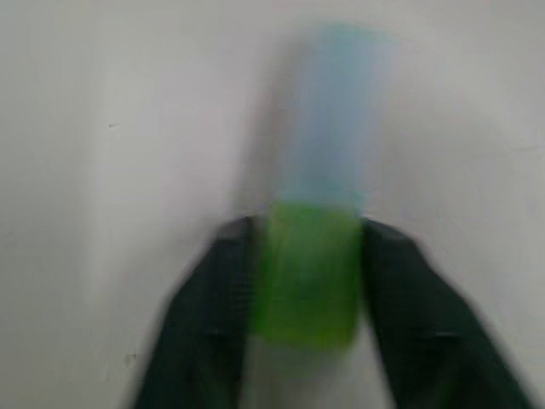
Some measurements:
the spot at pixel (93, 248) depth (from camera) (cm) ... 9
the spot at pixel (333, 330) depth (from camera) (cm) ... 8
the spot at pixel (306, 145) depth (from camera) (cm) ... 9
the spot at pixel (335, 91) depth (from camera) (cm) ... 10
the spot at pixel (322, 221) depth (from camera) (cm) ... 9
the spot at pixel (344, 186) depth (from camera) (cm) ... 9
